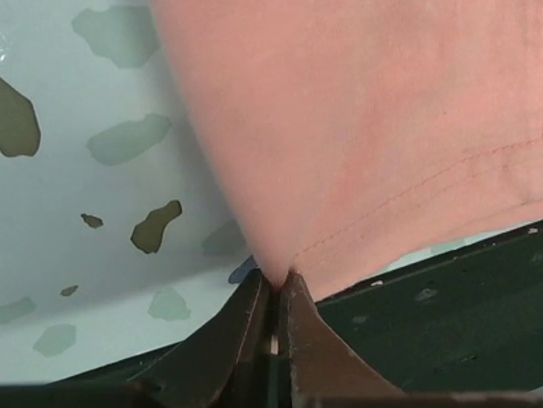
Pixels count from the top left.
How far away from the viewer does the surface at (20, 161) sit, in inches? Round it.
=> 5 inches
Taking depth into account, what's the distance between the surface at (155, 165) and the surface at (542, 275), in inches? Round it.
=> 7 inches
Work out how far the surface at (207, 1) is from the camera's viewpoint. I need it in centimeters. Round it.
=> 11 centimeters
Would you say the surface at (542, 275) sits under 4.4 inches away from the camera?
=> no
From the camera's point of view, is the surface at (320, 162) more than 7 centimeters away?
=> yes
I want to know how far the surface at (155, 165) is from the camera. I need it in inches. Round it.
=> 5 inches
